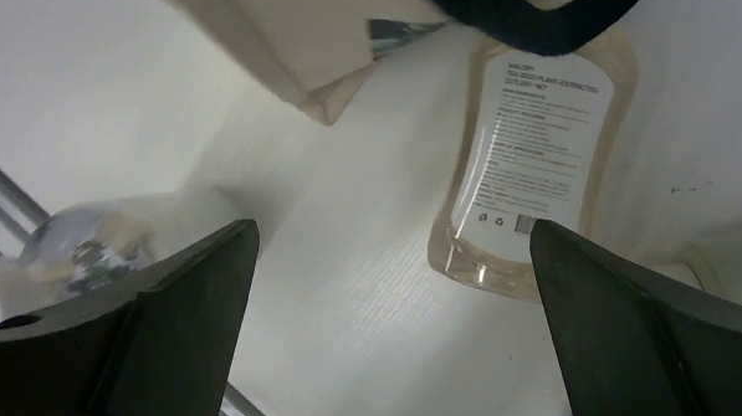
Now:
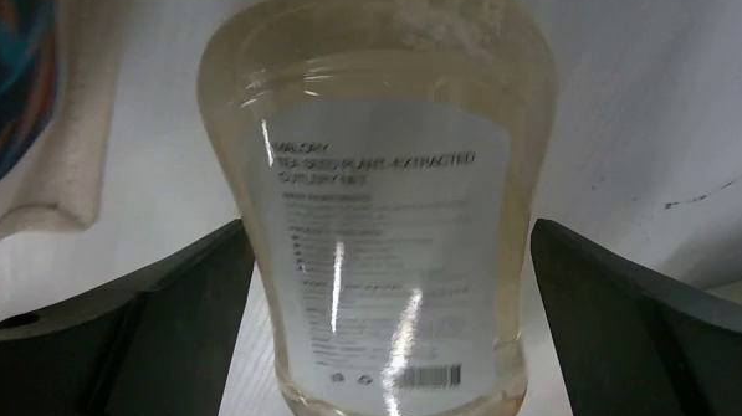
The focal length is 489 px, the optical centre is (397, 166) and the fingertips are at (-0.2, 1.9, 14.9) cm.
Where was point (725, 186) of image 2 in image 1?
[707, 184]
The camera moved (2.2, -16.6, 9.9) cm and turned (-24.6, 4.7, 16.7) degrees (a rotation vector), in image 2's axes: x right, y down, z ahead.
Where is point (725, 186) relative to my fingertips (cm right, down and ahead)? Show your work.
In image 1: (707, 184)
Lens distortion: small
Corrected for the turn = (707, 184) rotated by (24.6, -4.7, -16.7) degrees = (646, -124)
Shift in y = -124 − 186 = -310 px
Pixels from centre = -124 − 166 = -290 px
Depth = (focal length × move down − pixels from centre × move ahead) ÷ shift = (489 × (-16.6) − (-290) × 9.9) ÷ (-310) = (-8117.4 − (-2871)) ÷ (-310) = -5246.4 ÷ (-310) = 16.9 cm
Right of the camera ≈ 11.5 cm
Down from the camera ≈ 0.7 cm
Offset = (right, down, depth) − fingertips = (11.5, 0.7, 16.9) − (-0.2, 1.9, 14.9) = (11.7, -1.2, 2.0) cm
Would the fingertips close on that exact spot? no
